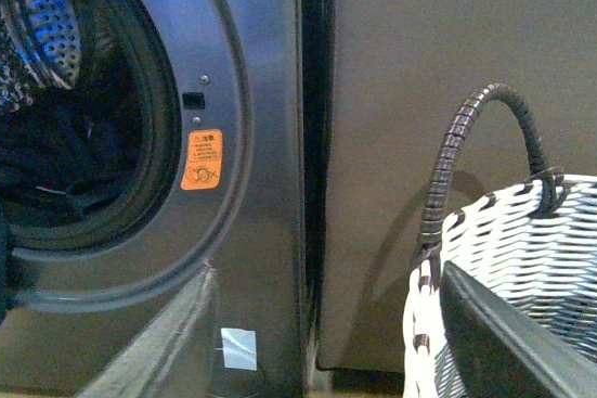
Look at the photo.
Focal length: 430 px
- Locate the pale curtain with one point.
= Not in the image.
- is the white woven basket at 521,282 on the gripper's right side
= Yes.
